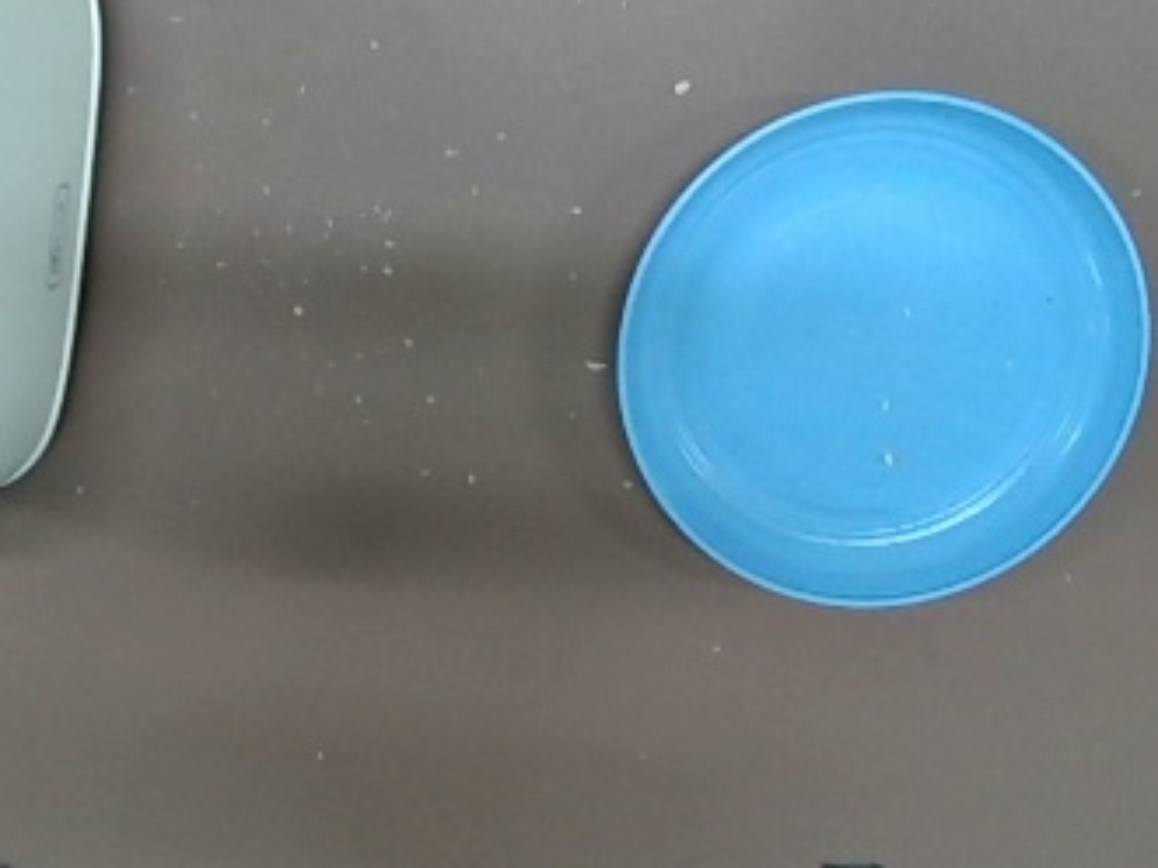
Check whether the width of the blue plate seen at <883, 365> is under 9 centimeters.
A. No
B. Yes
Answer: A. No
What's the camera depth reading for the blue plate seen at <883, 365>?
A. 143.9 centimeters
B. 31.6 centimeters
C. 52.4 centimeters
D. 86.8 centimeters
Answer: C. 52.4 centimeters
